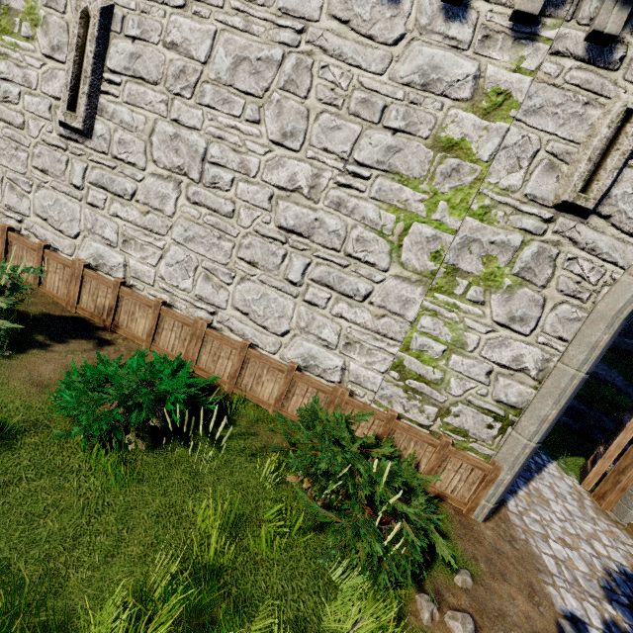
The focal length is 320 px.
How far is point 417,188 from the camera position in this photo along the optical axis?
5.06 metres

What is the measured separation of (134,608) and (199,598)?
21.1 inches

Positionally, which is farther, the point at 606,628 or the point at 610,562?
the point at 610,562

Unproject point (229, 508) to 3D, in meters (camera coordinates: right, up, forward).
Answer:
(-1.02, -2.26, 3.71)

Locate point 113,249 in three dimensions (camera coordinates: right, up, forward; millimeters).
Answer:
(-4249, 1396, 6617)

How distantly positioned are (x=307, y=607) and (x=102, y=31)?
9346mm

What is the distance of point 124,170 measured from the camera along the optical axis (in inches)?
245

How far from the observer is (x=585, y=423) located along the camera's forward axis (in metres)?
12.0

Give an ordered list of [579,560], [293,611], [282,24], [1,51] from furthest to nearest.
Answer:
[1,51] > [579,560] > [282,24] > [293,611]

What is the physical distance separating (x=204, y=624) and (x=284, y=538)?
4.04 feet

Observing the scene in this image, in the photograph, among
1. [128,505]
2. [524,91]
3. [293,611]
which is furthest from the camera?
[524,91]

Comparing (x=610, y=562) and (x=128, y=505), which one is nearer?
(x=128, y=505)

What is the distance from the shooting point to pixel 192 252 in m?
6.20

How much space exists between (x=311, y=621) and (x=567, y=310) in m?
5.33

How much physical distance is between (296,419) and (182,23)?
732 cm

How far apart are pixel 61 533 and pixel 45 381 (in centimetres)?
262

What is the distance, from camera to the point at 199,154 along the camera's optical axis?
5.80 m

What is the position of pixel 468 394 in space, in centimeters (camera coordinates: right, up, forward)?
(262, -134, 545)

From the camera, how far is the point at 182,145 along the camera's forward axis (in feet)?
19.2

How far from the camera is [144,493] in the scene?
3838 mm

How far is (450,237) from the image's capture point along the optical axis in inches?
200

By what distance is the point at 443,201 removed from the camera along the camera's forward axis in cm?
501

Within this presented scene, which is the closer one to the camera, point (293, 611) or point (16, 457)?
point (293, 611)
